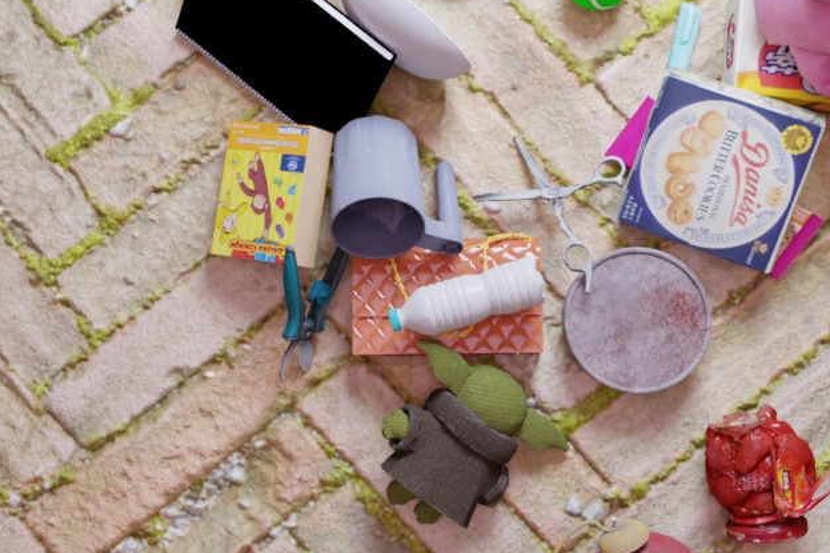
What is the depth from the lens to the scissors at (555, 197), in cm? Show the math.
Edges: (513, 136), (627, 171)
Actual size across the line of sight ≈ 10.9 cm
Apparent size = √((627 − 513)² + (171 − 136)²) = 119 px
Focal length ≈ 1220 px
Depth = focal length × actual size / apparent size = 1220 × 10.9 / 119 = 111.7 cm
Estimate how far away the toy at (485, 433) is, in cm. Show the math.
Edges: (423, 340), (466, 526)
Actual size across the line of sight ≈ 17.2 cm
Apparent size = √((466 − 423)² + (526 − 340)²) = 191 px
Depth = focal length × actual size / apparent size = 1220 × 17.2 / 191 = 109.9 cm
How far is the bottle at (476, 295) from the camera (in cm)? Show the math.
Edges: (390, 322), (543, 277)
Actual size across the line of sight ≈ 13.9 cm
Apparent size = √((543 − 390)² + (322 − 277)²) = 159 px
Depth = focal length × actual size / apparent size = 1220 × 13.9 / 159 = 106.7 cm
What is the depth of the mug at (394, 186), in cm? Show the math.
Edges: (381, 115), (381, 259)
Actual size across the line of sight ≈ 13.0 cm
Apparent size = 259 − 115 = 144 px
Depth = focal length × actual size / apparent size = 1220 × 13.0 / 144 = 110.1 cm
